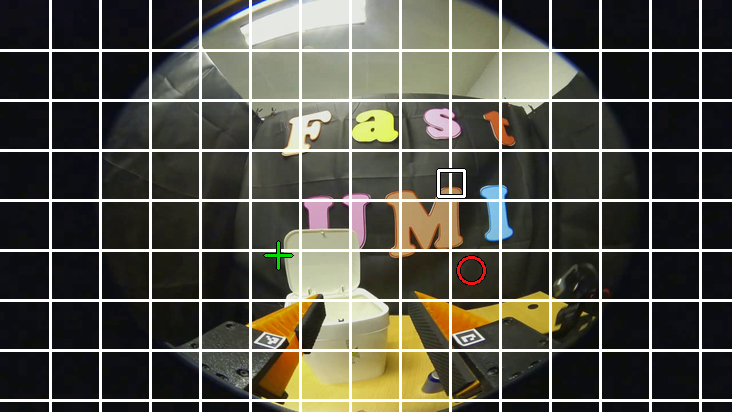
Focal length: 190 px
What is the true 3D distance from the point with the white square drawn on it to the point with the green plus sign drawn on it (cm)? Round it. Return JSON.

{"answer_cm": 88}

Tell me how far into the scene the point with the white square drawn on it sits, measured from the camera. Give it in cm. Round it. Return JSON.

{"answer_cm": 71}

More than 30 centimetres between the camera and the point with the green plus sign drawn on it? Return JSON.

{"answer": true}

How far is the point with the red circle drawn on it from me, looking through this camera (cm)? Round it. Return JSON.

{"answer_cm": 66}

